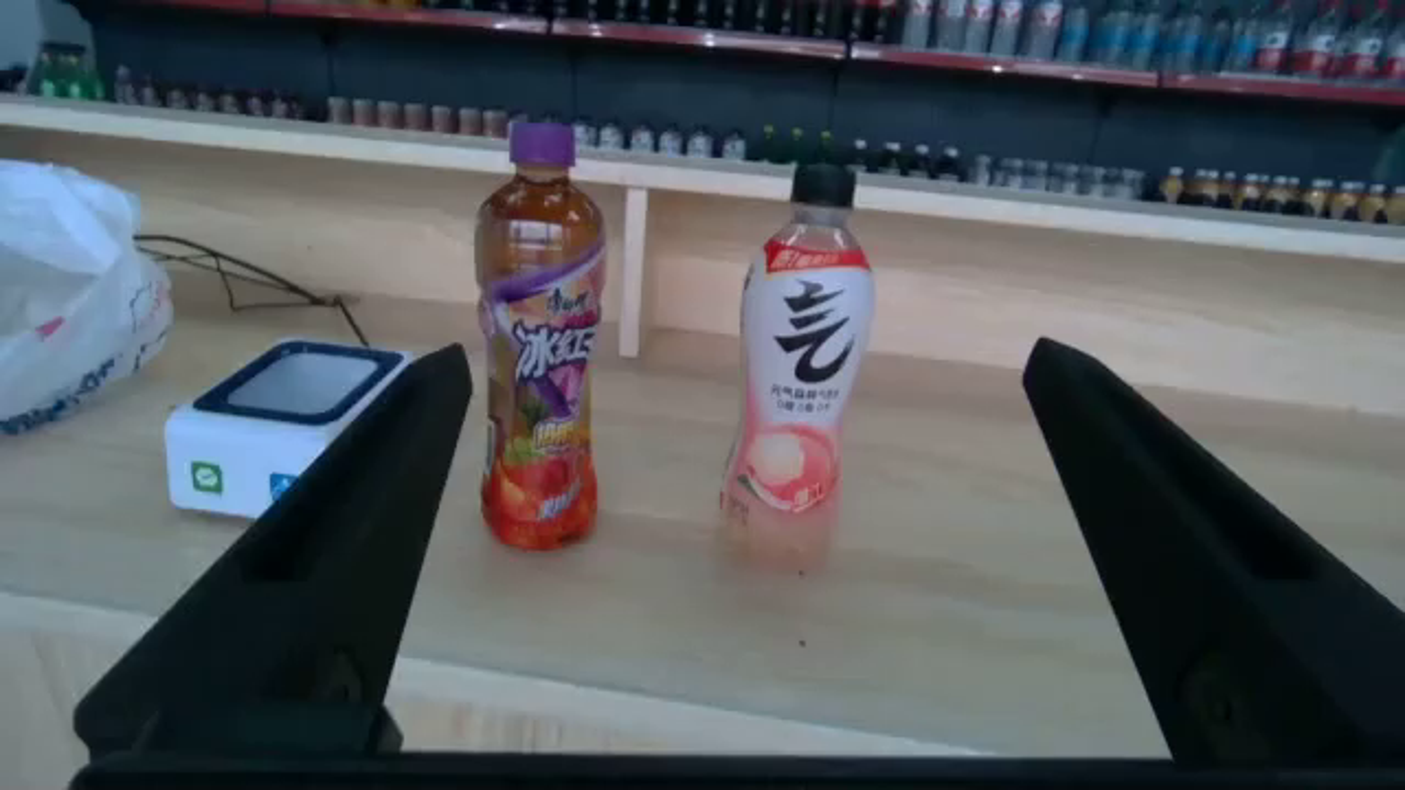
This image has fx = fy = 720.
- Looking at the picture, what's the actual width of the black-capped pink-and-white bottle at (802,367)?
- The black-capped pink-and-white bottle at (802,367): about 56 millimeters.
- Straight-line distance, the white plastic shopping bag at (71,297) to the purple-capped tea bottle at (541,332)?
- About 441 millimeters.
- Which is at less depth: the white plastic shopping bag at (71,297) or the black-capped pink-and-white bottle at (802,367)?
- The black-capped pink-and-white bottle.
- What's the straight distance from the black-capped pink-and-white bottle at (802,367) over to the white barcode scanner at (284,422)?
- About 274 millimeters apart.
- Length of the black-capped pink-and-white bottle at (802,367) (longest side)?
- I'd guess 204 millimeters.
